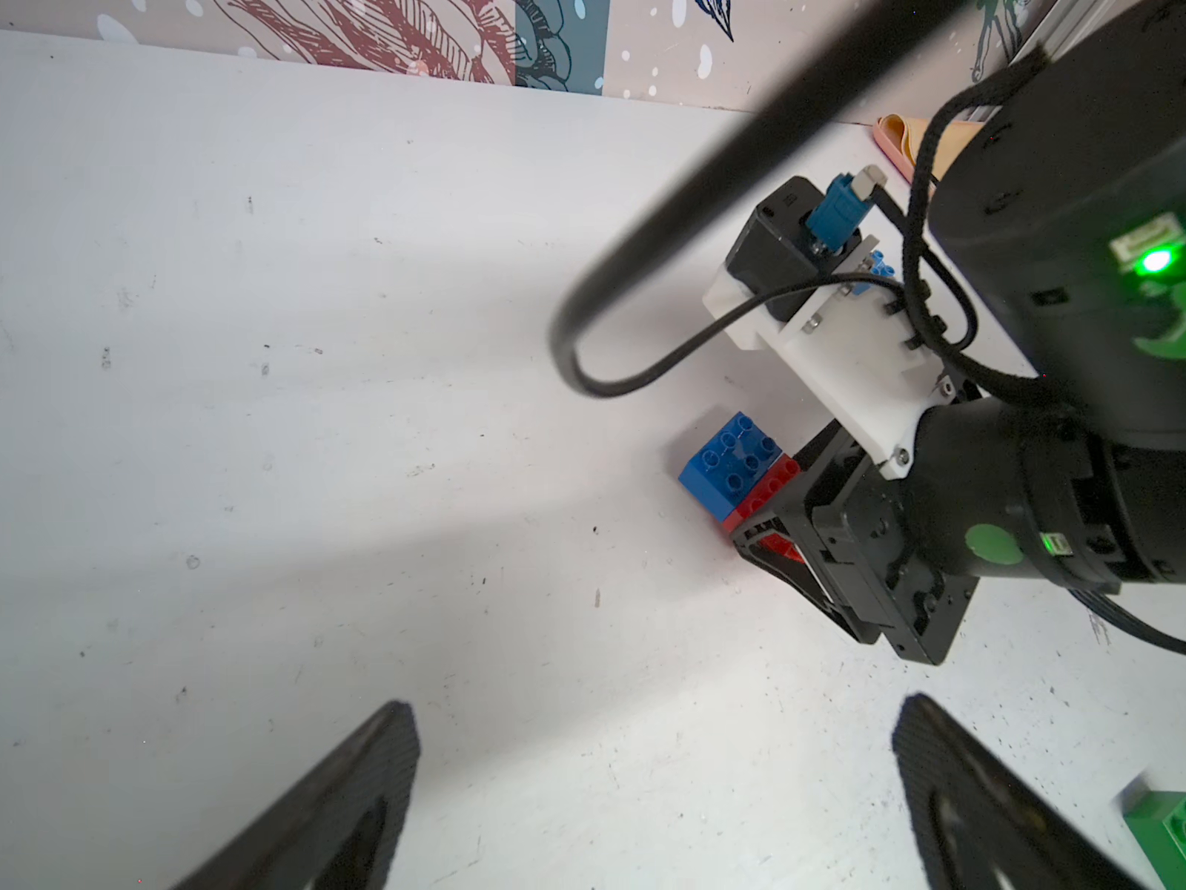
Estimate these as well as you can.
The range from the camera to the joined blue brick located at (x=721, y=474) is 0.268 m.
A grasp on the joined blue brick located at (x=721, y=474) requires a jaw opening of about 0.033 m.
The length of the joined blue brick located at (x=721, y=474) is about 0.050 m.
